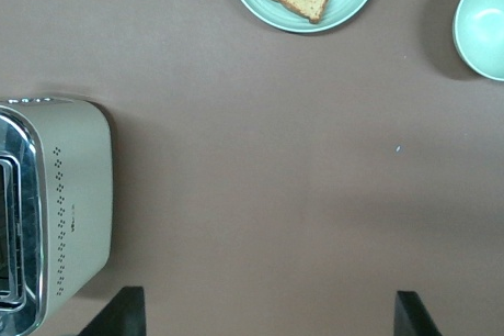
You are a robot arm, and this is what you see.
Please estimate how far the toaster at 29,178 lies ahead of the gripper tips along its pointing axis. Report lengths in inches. 10 in
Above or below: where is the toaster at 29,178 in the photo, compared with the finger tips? above
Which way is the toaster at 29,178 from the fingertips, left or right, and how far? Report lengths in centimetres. left: 26 cm
